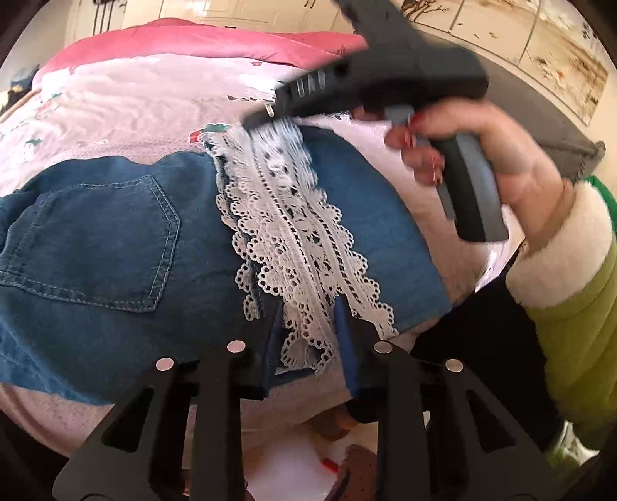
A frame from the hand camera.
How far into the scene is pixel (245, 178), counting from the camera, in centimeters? Looking through the camera, pixel (245, 178) is about 15.6cm away.
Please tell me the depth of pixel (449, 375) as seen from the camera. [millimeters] The z-distance from the camera to pixel (449, 375) is 60mm.
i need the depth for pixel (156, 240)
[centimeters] The camera sees pixel (156, 240) at a depth of 12.9cm.
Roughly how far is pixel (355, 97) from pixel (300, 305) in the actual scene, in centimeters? The real-world distance between pixel (355, 97) and pixel (300, 305) is approximately 12.1cm.
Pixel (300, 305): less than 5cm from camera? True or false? false
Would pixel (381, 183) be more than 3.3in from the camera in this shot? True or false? true
